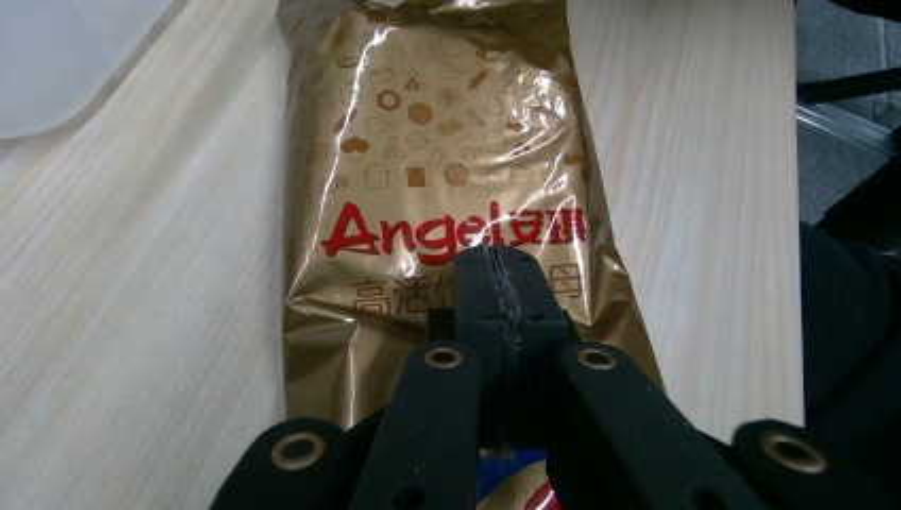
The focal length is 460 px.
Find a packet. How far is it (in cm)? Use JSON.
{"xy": [443, 162], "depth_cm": 9.9}
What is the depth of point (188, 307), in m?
0.113
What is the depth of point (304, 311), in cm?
8.9
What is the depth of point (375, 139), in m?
0.098
